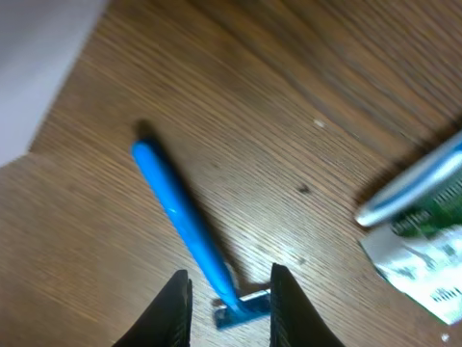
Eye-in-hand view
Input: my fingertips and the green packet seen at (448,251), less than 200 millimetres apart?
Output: Yes.
